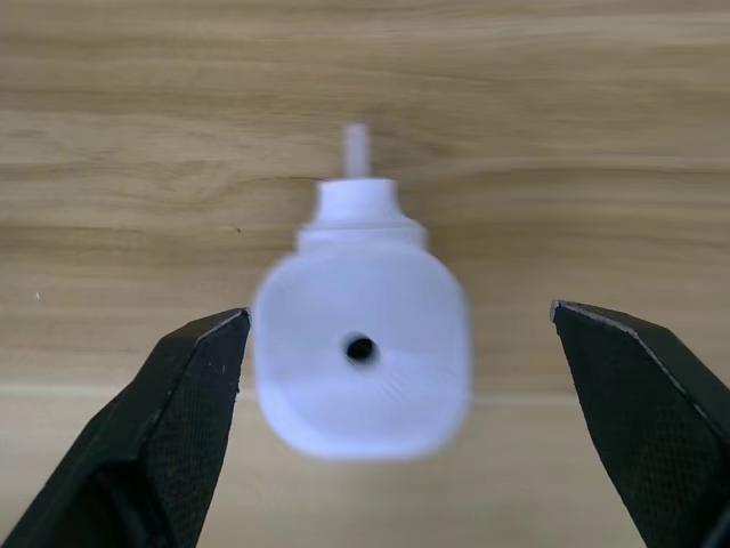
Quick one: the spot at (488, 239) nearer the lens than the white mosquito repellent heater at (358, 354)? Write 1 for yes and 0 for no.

0

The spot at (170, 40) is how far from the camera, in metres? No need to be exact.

The depth is 0.14 m.

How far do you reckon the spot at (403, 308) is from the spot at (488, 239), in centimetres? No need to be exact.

Best guess: 5 cm.

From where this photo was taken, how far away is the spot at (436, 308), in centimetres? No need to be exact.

11 cm, roughly.

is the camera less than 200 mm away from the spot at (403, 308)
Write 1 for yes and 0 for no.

1

